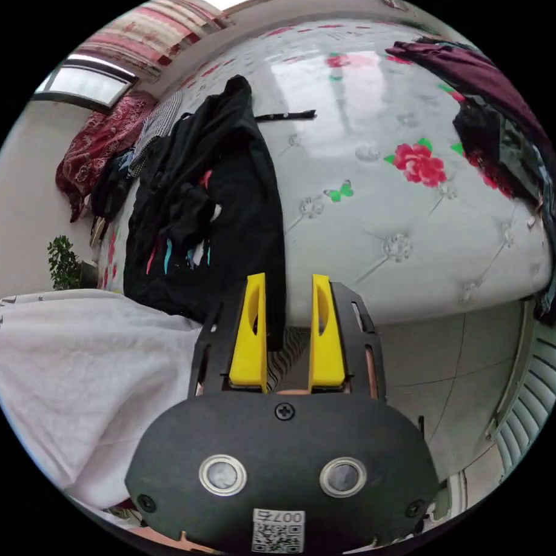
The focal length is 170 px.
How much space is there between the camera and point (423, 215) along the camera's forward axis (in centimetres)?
15.8

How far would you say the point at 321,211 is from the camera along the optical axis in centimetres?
21.2

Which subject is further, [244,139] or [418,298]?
[244,139]

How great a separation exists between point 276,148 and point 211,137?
0.487ft

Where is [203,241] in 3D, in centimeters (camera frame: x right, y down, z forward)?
(-13.5, -6.6, 28.7)

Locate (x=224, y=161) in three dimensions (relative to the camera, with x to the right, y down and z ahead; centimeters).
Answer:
(-10.7, -23.1, 28.3)

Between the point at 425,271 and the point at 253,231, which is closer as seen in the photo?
the point at 425,271

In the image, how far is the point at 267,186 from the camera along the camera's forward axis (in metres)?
0.231

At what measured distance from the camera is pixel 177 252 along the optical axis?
1.050 ft

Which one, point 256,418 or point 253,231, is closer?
point 256,418

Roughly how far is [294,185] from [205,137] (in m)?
0.252

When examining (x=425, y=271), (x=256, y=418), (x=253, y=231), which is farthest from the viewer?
(x=253, y=231)

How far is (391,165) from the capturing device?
17.6cm

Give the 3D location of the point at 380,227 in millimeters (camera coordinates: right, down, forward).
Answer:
(125, -63, 181)

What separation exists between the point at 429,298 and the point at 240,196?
30.6cm

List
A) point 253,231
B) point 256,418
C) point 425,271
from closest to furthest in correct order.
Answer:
point 256,418 → point 425,271 → point 253,231

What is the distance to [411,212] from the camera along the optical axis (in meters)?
0.164

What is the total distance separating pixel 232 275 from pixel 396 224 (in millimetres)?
237

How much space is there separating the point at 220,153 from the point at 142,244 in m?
0.356

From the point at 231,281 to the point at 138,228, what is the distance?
44.0 cm

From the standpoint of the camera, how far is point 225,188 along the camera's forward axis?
27.1 centimetres

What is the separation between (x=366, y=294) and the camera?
0.607 feet

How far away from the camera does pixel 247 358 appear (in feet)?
0.218
